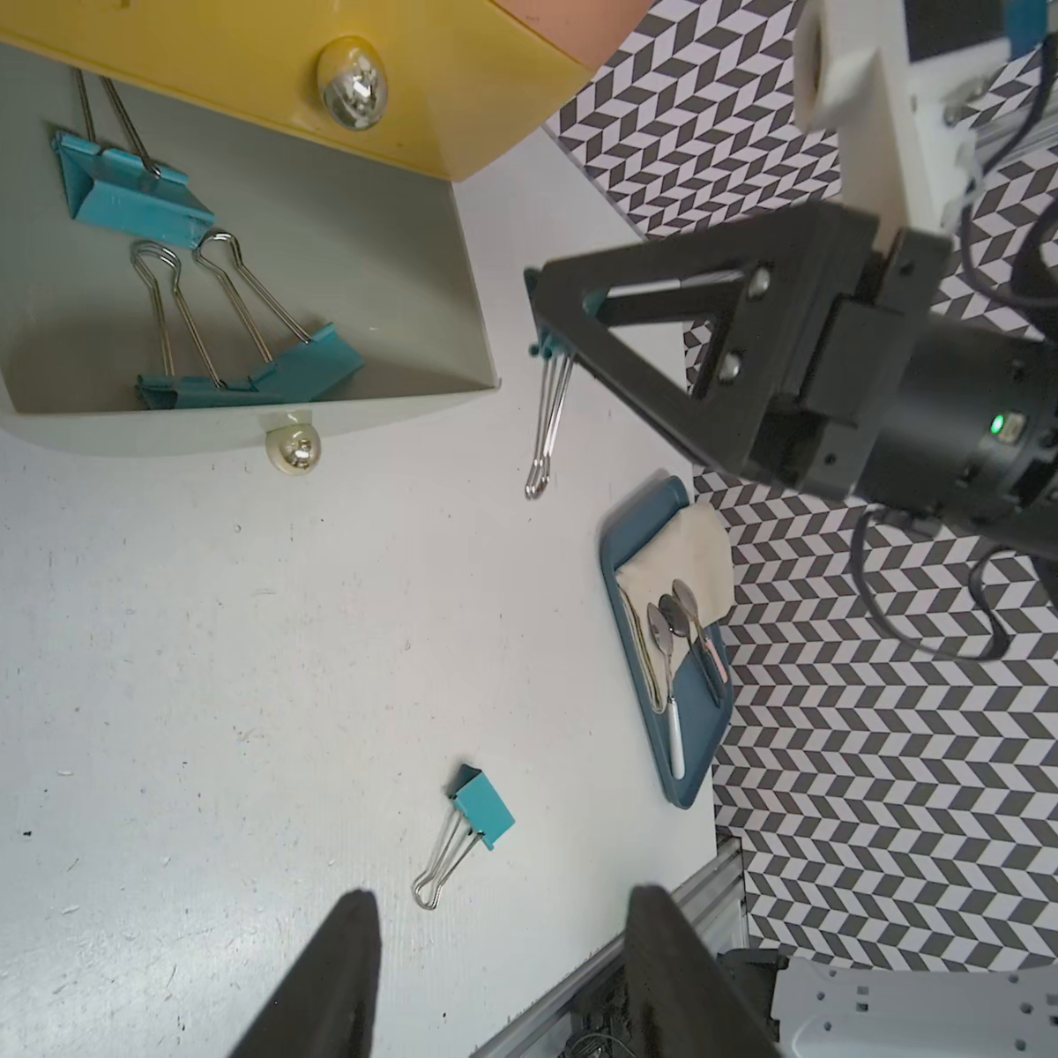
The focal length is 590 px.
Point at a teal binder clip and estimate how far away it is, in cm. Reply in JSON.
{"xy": [128, 192], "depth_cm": 24.4}
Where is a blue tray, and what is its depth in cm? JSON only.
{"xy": [639, 519], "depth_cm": 63.1}
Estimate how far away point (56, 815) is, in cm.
23.1
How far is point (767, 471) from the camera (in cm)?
18.6
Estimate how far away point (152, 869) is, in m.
0.255
